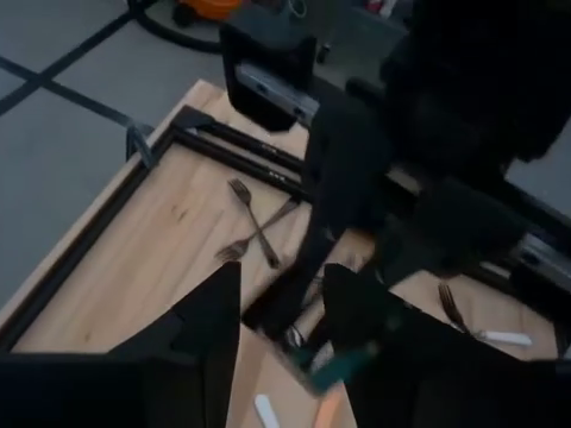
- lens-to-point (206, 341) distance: 6.2cm.
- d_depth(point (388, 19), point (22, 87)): 65.7cm.
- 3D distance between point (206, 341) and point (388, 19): 265.6cm.
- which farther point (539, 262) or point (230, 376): Point (539, 262).
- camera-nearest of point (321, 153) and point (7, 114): Point (321, 153).
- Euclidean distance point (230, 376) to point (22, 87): 212.0cm.
